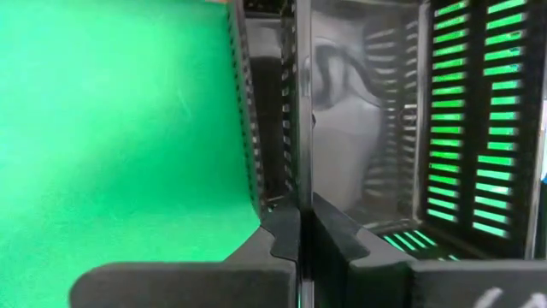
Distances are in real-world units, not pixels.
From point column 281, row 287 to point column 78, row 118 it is 6.2 inches.
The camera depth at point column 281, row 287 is 1.4 inches.
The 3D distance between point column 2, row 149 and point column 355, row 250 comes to 6.6 inches.
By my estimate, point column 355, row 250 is 2.4 inches from the camera.
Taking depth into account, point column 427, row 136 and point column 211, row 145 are 5.5 inches apart.
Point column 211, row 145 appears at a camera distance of 7.1 inches.
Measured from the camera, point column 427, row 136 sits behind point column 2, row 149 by 1.7 inches.
